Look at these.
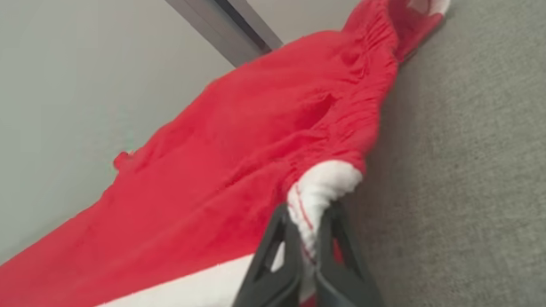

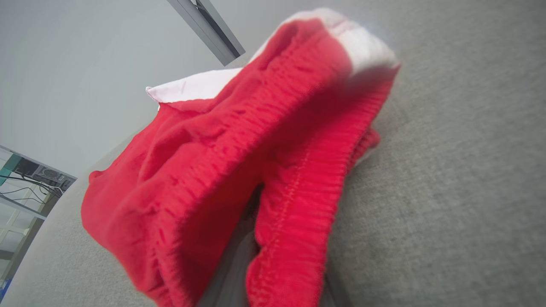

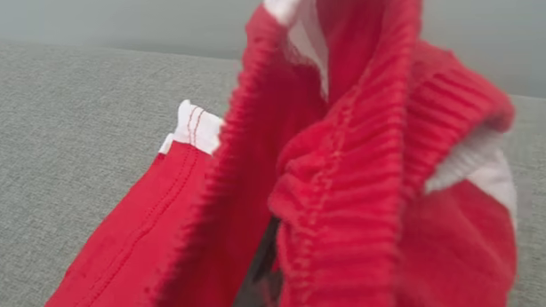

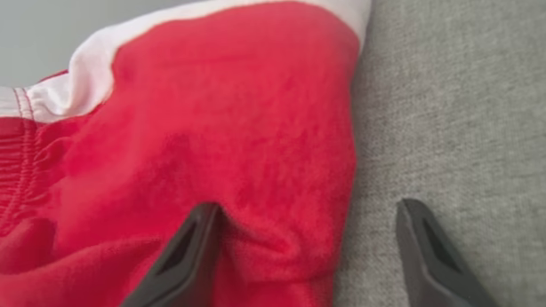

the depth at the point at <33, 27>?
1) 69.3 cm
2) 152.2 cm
1) 69.3 cm
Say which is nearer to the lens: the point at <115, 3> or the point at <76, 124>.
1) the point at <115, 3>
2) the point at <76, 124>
2) the point at <76, 124>
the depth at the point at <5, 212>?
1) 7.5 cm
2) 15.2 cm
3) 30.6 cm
2) 15.2 cm
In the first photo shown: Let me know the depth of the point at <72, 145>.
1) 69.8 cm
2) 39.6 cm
1) 69.8 cm
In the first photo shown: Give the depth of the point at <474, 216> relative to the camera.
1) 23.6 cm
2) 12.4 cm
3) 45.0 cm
2) 12.4 cm
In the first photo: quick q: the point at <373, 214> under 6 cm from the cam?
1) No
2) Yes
1) No
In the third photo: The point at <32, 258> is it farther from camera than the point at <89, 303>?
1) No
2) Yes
2) Yes
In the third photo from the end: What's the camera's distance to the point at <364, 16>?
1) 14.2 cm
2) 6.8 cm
1) 14.2 cm
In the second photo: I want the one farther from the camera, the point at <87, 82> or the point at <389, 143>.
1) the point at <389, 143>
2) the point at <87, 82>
2) the point at <87, 82>
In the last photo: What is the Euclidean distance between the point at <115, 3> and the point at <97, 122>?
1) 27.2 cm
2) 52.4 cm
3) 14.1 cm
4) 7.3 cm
2) 52.4 cm
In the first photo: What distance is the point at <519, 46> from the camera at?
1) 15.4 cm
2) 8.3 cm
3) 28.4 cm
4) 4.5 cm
1) 15.4 cm
